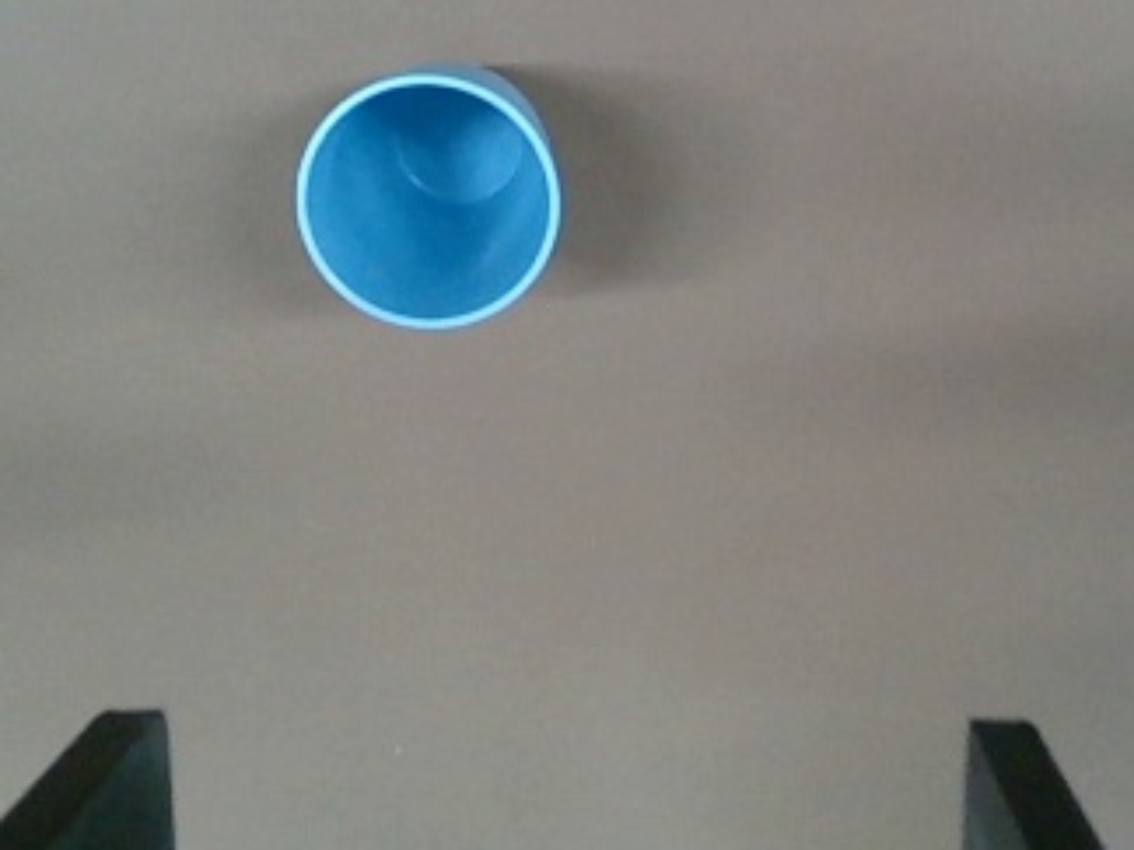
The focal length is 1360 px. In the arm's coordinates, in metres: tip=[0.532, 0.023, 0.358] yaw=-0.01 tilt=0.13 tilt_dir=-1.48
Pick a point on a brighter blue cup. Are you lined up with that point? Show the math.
Brighter blue cup: pixel (425, 204)
Going straight down, the gripper lands at: (619, 182)
Offset right in the picture: about -0.072 m
Offset up in the picture: about -0.006 m
Picture right, in the arm's axes = (cos(yaw), sin(yaw)) = (cos(-0.01), sin(-0.01)) = (1.000, -0.010)
Picture up, in the arm's axes = (-sin(yaw), cos(yaw)) = (0.010, 1.000)
Move = offset right * picture right + offset up * picture up = -0.072 * (1.000, -0.010) + (-0.006) * (0.010, 1.000) = (-0.072, -0.005) m
Target = tip + move = (0.532, 0.023) + (-0.072, -0.005) = (0.460, 0.018) m
Distance to move = sqrt((-0.072)^2 + (-0.005)^2) = 0.072 m
Lined up (within 0.02 m)? 0.072 >= 0.02, so no
